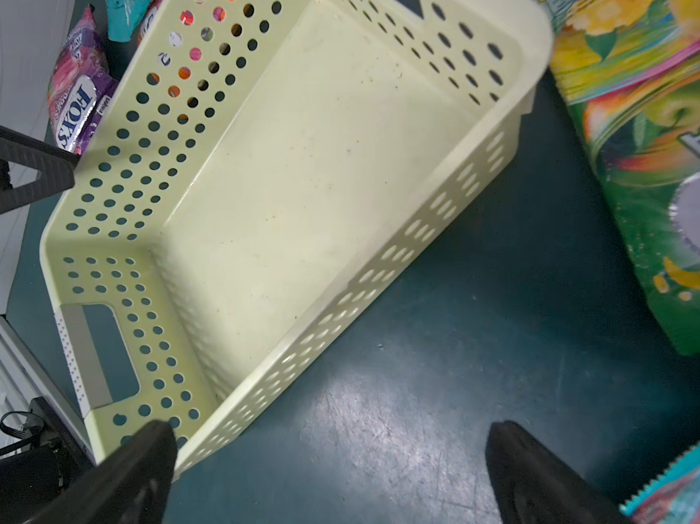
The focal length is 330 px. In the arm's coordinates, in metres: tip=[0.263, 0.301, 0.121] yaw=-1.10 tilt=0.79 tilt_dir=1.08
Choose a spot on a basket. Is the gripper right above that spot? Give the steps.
Basket: at (309, 124)
Going straight down, the gripper lands at: (422, 378)
Gap right in the image ≈ -0.074 m
Gap up in the image ≈ 0.163 m
Image right, in the arm's axes = (cos(yaw), sin(yaw)) = (cos(-1.10), sin(-1.10)) = (0.454, -0.891)
Image up, in the arm's axes = (-sin(yaw), cos(yaw)) = (0.891, 0.454)
Move = gap right * image right + gap up * image up = -0.074 * (0.454, -0.891) + 0.163 * (0.891, 0.454) = (0.112, 0.140) m
New position = tip + move = (0.263, 0.301) + (0.112, 0.140) = (0.375, 0.441) m
Length of the move = sqrt(0.112^2 + 0.140^2) = 0.179 m
Lined up (within 0.02 m)? 0.179 >= 0.02, so no
